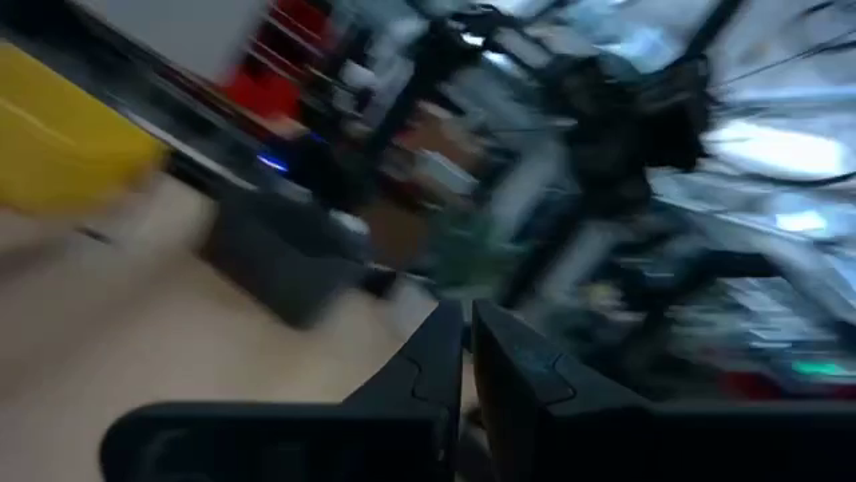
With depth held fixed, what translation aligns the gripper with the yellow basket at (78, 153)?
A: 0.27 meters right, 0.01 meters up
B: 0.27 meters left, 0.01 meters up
B
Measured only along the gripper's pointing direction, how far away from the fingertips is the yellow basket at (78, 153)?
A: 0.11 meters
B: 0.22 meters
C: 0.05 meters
B
